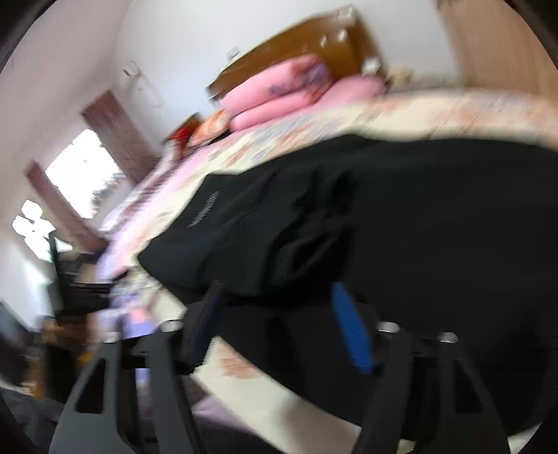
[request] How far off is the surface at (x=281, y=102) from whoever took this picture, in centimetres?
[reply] About 110.4 centimetres
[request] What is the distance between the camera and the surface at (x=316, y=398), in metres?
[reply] About 0.100 metres
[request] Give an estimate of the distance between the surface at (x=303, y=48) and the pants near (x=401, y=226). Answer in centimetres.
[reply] About 173.9 centimetres
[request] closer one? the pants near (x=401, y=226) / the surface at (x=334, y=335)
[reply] The surface at (x=334, y=335)
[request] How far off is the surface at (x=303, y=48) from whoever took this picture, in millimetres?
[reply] About 1193 millimetres
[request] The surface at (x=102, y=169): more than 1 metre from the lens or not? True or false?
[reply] True
